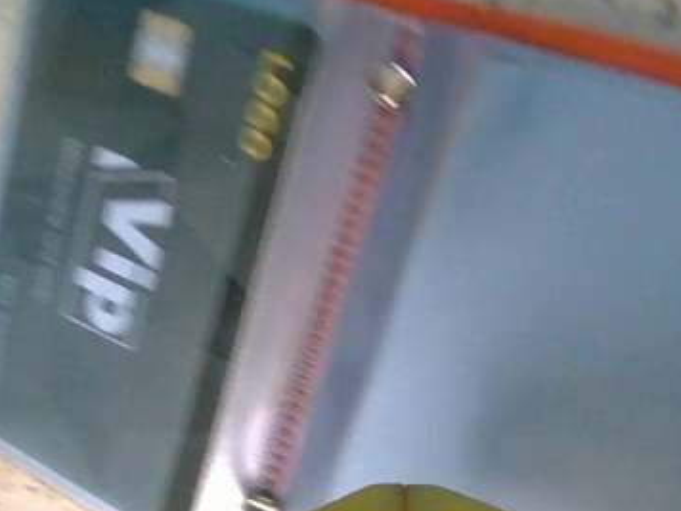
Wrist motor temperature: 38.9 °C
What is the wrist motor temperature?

The wrist motor temperature is 38.9 °C.

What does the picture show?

A blurry close-up shows a dark card with large pale lettering on the left, a ridged reddish strip beside it, a pale blue surface on the right, an orange edge at the top and a bit of yellow at the bottom.

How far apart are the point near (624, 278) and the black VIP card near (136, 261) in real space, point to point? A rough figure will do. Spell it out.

eight centimetres

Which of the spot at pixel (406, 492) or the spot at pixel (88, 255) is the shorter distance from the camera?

the spot at pixel (406, 492)

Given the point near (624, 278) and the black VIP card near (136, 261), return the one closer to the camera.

the point near (624, 278)

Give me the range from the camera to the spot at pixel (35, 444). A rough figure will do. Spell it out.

fourteen centimetres

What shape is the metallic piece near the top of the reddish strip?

It looks round.

